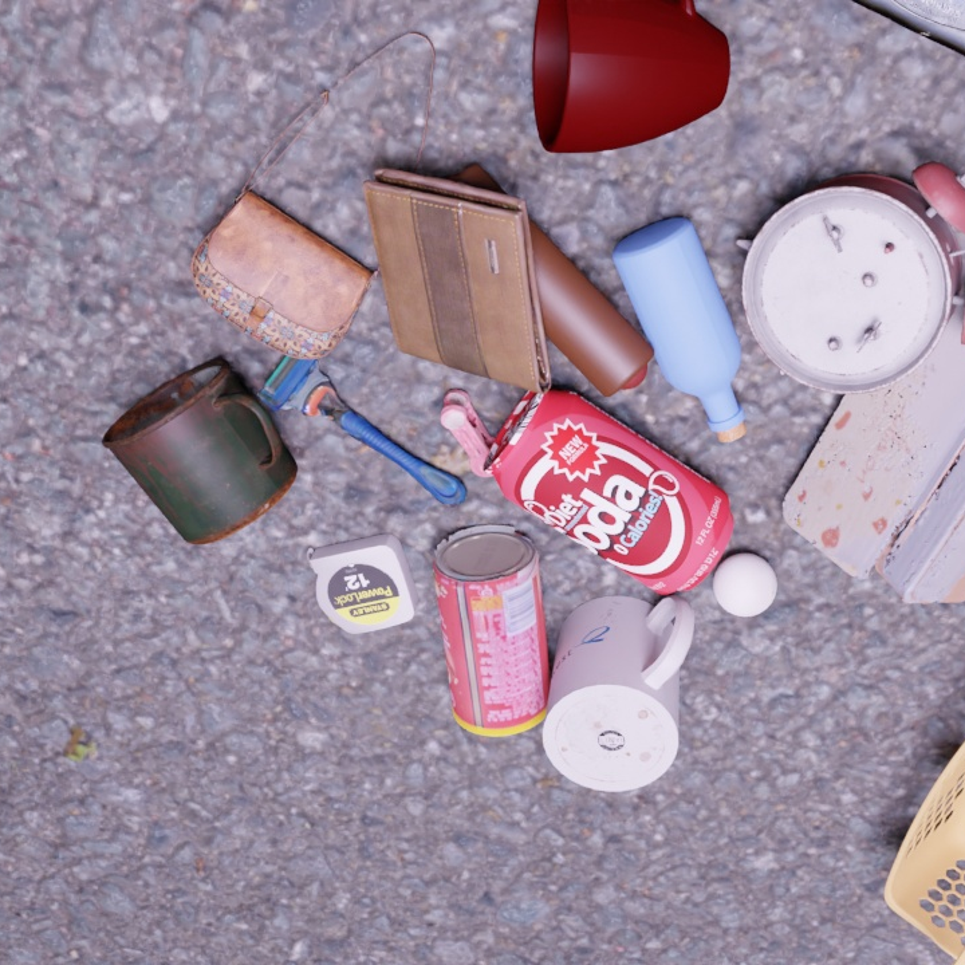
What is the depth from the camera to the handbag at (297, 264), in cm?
68.0
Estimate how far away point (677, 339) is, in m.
0.676
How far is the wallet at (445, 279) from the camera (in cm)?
67.3
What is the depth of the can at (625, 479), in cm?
73.4
